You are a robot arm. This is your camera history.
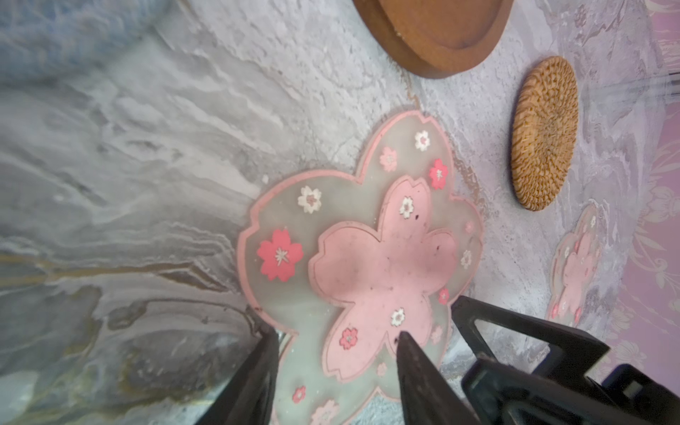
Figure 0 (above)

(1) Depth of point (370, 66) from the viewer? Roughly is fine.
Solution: 4 inches
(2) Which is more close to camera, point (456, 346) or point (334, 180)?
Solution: point (334, 180)
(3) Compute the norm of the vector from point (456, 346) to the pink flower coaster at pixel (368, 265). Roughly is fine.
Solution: 5 inches
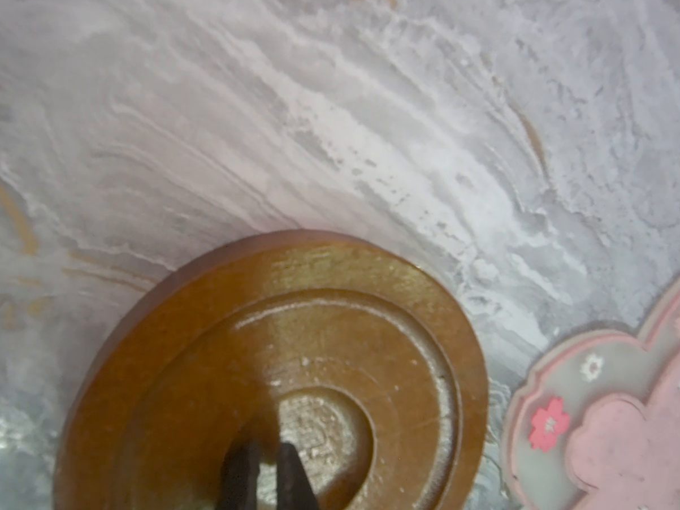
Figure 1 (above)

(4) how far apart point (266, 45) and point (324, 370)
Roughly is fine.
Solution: 3 inches
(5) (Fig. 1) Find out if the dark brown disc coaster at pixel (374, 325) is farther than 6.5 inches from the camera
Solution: no
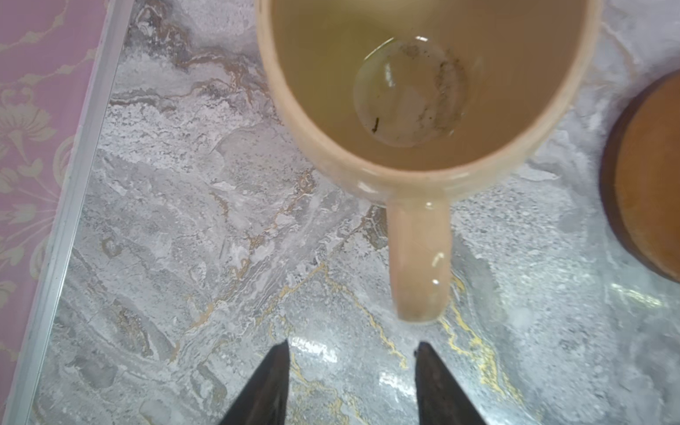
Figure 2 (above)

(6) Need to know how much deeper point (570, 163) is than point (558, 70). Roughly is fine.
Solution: 3 inches
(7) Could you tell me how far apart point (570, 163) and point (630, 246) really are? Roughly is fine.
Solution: 2 inches
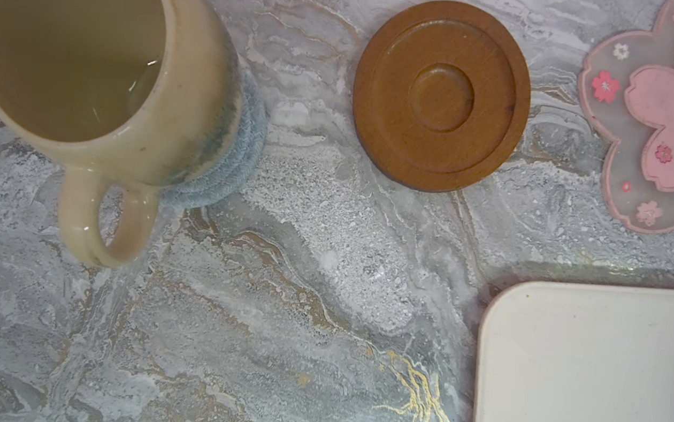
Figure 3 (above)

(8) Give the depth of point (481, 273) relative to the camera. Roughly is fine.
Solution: 9 inches
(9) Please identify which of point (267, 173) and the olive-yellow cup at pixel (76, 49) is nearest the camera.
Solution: the olive-yellow cup at pixel (76, 49)
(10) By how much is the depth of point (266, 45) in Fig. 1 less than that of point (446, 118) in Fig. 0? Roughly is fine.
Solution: 2 inches
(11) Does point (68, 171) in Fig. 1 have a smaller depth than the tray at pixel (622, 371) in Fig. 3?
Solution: yes
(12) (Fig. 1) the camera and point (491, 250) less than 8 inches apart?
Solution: yes
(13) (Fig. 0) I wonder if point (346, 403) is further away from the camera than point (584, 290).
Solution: no
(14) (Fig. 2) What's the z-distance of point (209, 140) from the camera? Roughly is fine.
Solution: 7 inches
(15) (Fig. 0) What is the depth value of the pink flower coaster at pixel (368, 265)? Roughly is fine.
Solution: 4 inches
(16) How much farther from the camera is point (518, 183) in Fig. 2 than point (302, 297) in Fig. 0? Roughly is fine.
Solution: 2 inches
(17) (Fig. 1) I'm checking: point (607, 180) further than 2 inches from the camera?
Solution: yes
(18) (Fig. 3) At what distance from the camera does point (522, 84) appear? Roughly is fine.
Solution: 9 inches
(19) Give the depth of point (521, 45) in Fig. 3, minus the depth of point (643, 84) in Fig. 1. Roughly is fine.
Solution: 4 inches
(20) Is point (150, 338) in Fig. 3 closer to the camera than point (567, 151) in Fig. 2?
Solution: no
